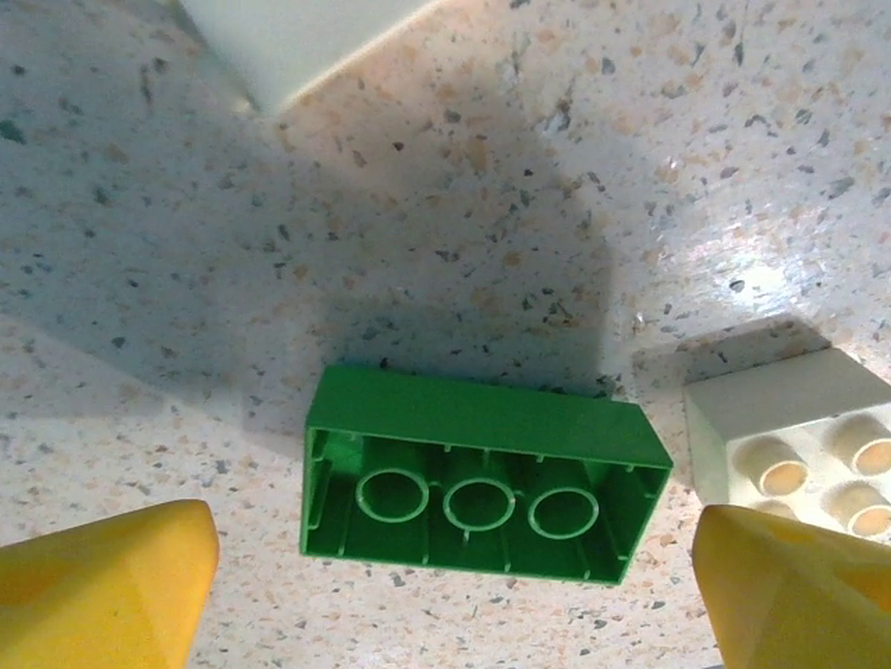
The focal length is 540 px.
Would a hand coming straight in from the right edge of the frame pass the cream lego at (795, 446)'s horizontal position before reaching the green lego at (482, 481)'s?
Yes
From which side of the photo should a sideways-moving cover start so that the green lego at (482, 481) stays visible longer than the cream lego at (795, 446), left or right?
Right
